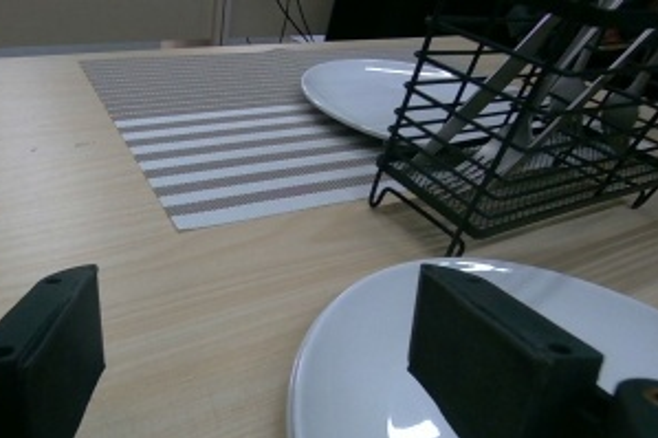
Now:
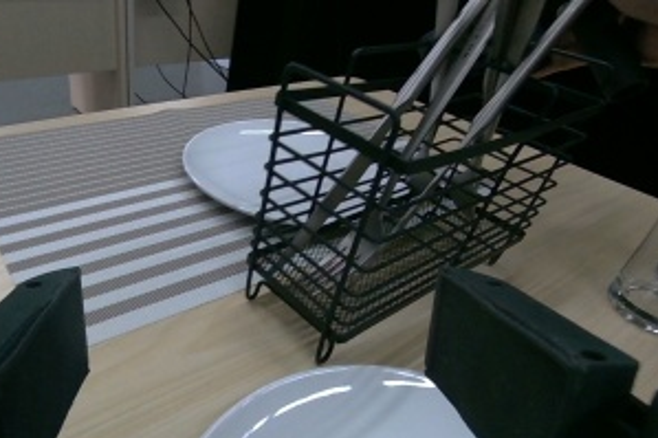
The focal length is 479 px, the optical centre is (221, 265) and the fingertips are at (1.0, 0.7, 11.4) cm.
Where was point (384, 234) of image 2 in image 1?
[533, 139]
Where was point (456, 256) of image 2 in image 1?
[603, 185]
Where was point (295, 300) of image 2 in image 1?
[431, 198]
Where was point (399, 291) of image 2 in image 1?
[540, 208]
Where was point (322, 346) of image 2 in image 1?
[454, 245]
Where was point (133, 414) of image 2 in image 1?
[260, 283]
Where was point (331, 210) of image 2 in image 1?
[470, 118]
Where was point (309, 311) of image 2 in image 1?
[446, 208]
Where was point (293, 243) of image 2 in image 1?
[428, 151]
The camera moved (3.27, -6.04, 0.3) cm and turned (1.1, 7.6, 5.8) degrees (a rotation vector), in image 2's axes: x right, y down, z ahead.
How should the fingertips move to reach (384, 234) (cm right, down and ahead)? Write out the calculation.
In image 1: (533, 139)
Lens distortion: small
Corrected for the turn = (533, 139) rotated by (-1.1, -7.6, -5.8) degrees = (436, 132)
Shift in y = 132 - 234 = -102 px
Pixels from centre = 132 - 265 = -133 px
Depth = (focal length * move down - pixels from centre * move ahead) / shift = (479 * (-6.04) - (-133) * 0.3) / (-102) = (-2893.16 - (-39.9)) / (-102) = -2853.26 / (-102) = 28.0 cm
Right of the camera = (x - centre x) * depth / focal length = (384 - 221) * 28.0 / 479 = 9.5 cm
Down from the camera = (y - centre y) * depth / focal length = (234 - 265) * 28.0 / 479 = -1.8 cm
From the fingertips = (right, down, depth) - fingertips = (9.5, -1.8, 28.0) - (1.0, 0.7, 11.4) = (8.5, -2.5, 16.6) cm
If I closed now, would that point be between the fingertips? no
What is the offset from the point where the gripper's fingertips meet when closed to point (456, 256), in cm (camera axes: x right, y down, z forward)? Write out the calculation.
In image 1: (603, 185)
Lens distortion: small
Corrected for the turn = (603, 185) rotated by (-1.1, -7.6, -5.8) degrees = (499, 169)
Shift in y = 169 - 256 = -87 px
Pixels from centre = 169 - 265 = -96 px
Depth = (focal length * move down - pixels from centre * move ahead) / shift = (479 * (-6.04) - (-96) * 0.3) / (-87) = (-2893.16 - (-28.8)) / (-87) = -2864.36 / (-87) = 32.9 cm
Right of the camera ~ 16.3 cm
Down from the camera ~ -0.6 cm
From the fingertips = (right, down, depth) - fingertips = (16.3, -0.6, 32.9) - (1.0, 0.7, 11.4) = (15.3, -1.3, 21.5) cm
If I closed now, would that point be between the fingertips? no
